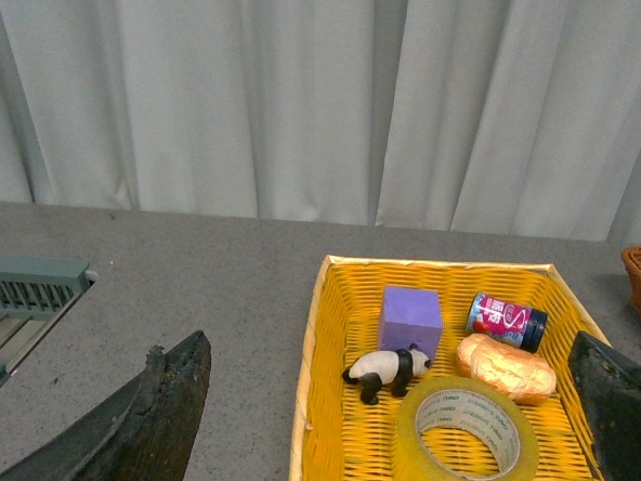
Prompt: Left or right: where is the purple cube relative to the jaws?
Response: right

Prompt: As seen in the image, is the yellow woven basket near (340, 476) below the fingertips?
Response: yes

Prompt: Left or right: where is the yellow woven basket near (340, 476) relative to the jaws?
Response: left

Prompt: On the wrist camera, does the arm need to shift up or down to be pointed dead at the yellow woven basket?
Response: down

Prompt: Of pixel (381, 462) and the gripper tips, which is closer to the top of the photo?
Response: the gripper tips

